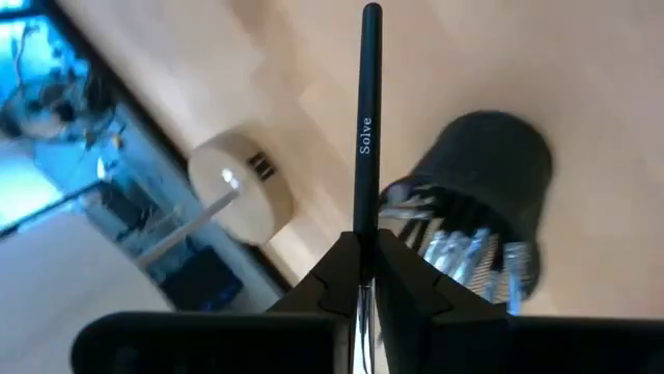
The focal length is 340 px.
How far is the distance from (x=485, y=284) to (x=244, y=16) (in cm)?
28.6

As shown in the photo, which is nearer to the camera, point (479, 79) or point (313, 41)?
point (479, 79)

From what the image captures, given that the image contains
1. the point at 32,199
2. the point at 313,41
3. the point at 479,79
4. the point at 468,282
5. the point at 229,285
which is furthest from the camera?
the point at 32,199

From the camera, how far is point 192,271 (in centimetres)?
287.6

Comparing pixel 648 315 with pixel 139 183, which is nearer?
pixel 648 315

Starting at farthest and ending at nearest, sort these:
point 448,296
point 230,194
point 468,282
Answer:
1. point 230,194
2. point 468,282
3. point 448,296

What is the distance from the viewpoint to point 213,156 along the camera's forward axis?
380 millimetres

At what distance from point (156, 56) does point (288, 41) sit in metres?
0.215

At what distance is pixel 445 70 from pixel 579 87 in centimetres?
7.8

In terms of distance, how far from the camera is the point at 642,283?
0.224 metres

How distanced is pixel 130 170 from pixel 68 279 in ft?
10.913

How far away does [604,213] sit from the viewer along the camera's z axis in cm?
21.5

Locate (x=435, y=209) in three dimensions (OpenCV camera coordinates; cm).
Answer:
(5.8, 1.1, 19.5)

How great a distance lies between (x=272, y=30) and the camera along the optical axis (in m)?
0.288

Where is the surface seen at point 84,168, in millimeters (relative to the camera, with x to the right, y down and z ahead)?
(-2489, -217, 3304)

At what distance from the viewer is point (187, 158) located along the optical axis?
480 mm

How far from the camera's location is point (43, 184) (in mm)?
3704

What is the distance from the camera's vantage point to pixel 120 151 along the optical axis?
2.984m

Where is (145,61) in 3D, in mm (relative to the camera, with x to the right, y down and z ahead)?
(-239, -162, 420)

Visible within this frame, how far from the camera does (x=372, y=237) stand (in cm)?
10.1

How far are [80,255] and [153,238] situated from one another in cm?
356.5

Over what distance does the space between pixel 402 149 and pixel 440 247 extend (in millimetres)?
110

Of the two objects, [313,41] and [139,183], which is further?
[139,183]
